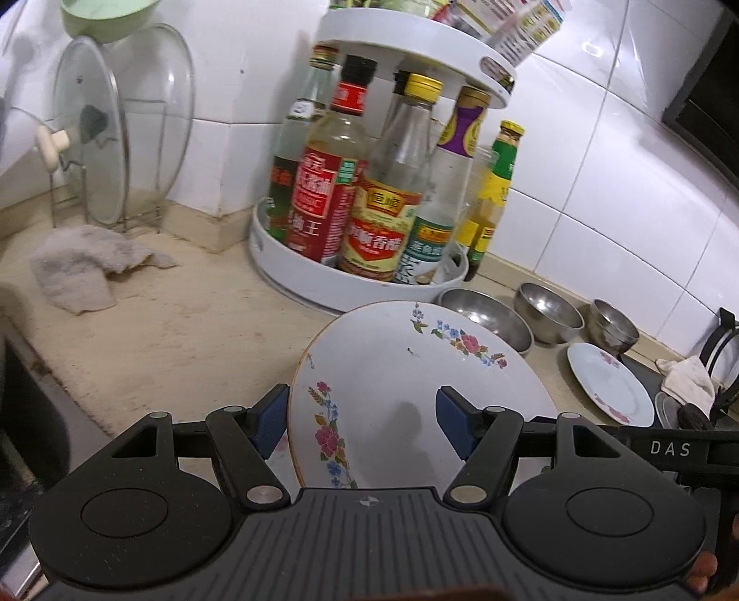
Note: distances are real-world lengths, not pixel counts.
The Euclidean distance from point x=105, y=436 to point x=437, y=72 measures 0.419 metres.
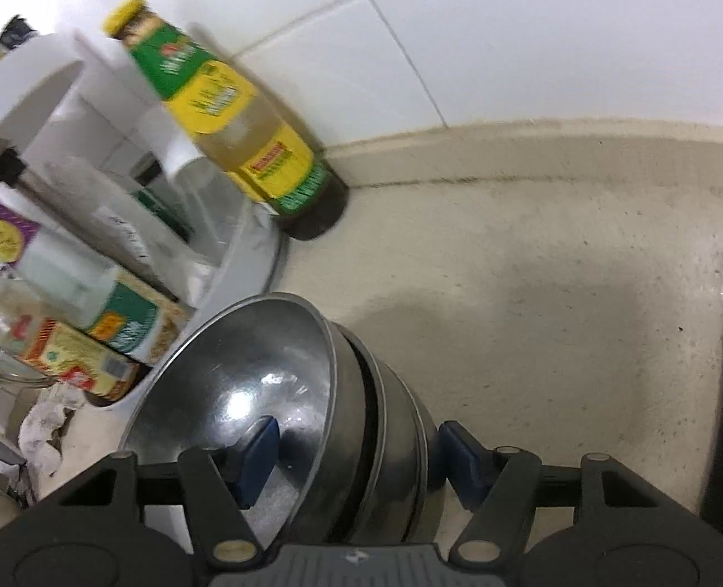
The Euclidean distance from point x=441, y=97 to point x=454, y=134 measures 0.030 metres.
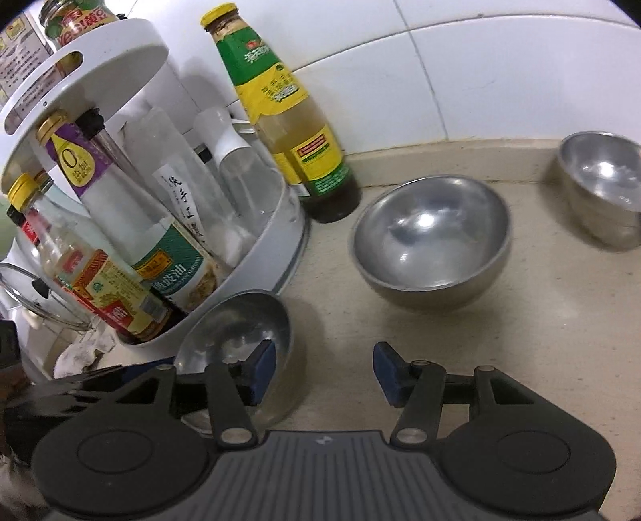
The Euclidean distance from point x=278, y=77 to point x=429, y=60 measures 0.139 metres.
